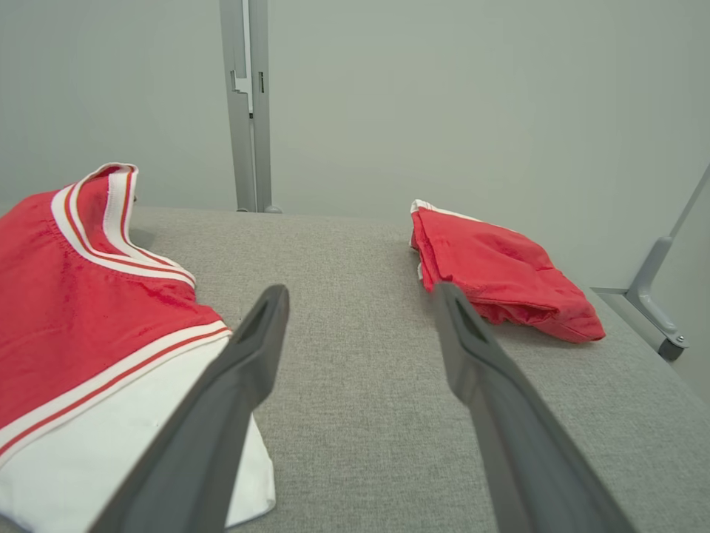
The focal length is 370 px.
Relative to the camera, point (435, 476) sits at a depth of 20 cm.
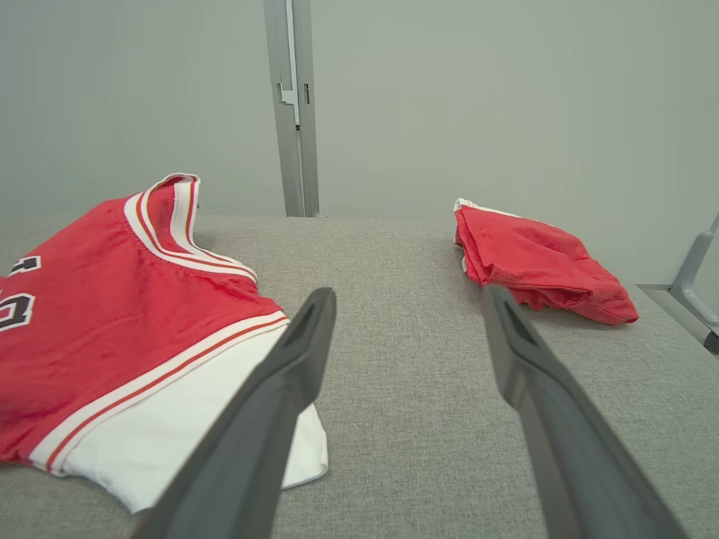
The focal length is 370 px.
Relative to the camera, the white sleeve @ (166, 419) sits at a depth of 22 cm.
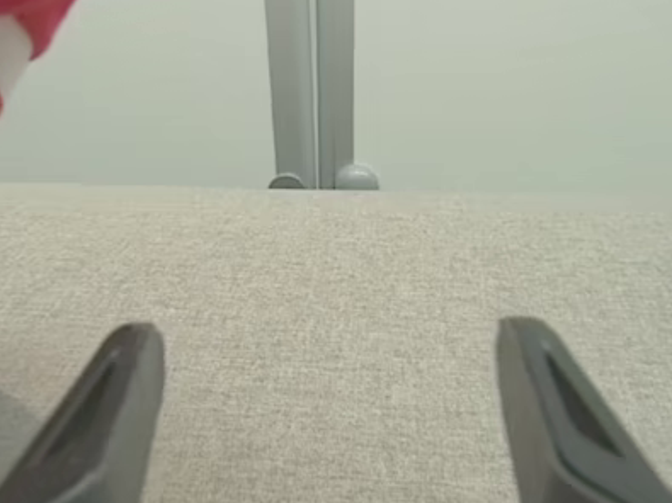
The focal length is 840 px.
Relative to the camera, point (247, 145) sits at a depth of 75 cm.
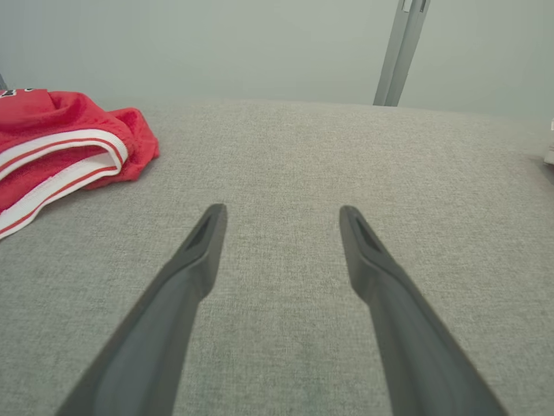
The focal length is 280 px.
Relative to the camera, the jersey @ (8, 145) sits at a depth of 20 cm.
